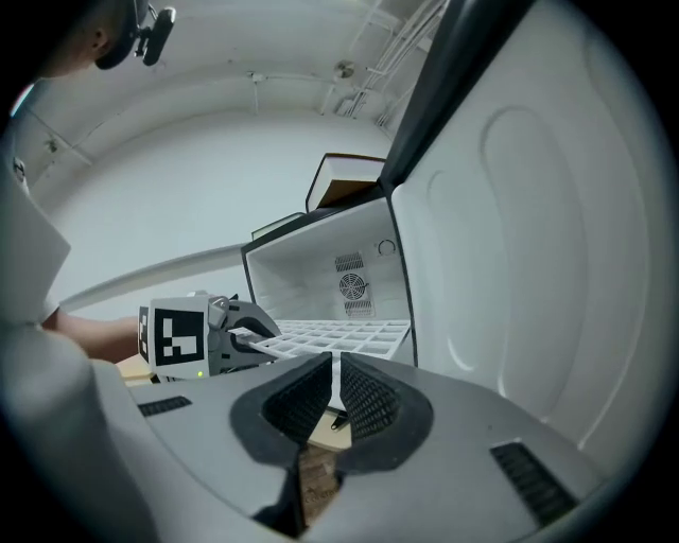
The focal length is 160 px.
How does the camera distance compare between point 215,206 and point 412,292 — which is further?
point 215,206

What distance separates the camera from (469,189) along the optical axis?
0.068 m

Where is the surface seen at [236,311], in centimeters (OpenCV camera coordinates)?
(-13.8, 5.4, 19.4)

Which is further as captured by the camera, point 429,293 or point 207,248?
point 207,248

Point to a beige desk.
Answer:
(325, 426)

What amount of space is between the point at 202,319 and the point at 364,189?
10.61 inches

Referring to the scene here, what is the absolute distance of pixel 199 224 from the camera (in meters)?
1.020

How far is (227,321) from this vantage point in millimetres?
181

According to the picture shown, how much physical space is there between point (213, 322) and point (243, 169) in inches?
60.77

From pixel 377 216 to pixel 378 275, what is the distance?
0.667 feet

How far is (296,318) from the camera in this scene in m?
0.492

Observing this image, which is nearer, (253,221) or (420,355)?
(420,355)

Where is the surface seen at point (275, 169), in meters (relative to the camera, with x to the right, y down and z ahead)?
(-0.558, -0.931, 1.251)

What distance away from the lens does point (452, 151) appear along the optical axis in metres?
0.067

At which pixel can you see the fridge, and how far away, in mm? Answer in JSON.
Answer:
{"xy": [317, 265], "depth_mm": 534}

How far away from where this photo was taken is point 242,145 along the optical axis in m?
1.136

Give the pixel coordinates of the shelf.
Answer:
[341, 337]

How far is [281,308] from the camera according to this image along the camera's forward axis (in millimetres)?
450

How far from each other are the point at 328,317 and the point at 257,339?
35.2cm

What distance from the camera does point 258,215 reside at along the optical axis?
1.197m
